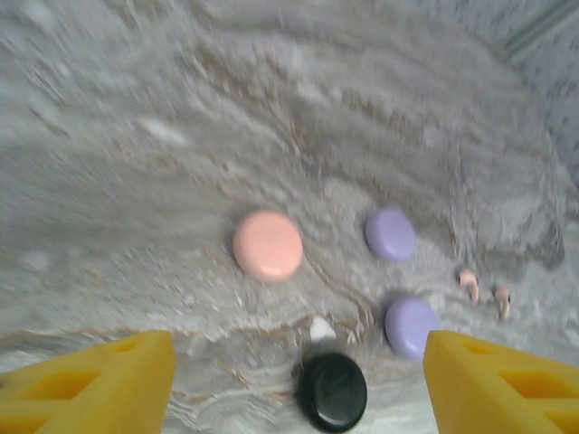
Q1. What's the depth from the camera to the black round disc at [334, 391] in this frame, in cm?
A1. 22.2 cm or so.

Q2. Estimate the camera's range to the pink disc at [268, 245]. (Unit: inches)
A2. Maybe 9.3 in.

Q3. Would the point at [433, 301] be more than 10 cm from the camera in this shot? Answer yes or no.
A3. Yes

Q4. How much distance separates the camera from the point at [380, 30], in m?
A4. About 0.460 m from the camera.

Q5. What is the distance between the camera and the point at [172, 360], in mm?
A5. Approximately 90 mm.

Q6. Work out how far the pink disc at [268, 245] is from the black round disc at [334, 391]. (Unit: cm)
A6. About 10.1 cm, straight-line.

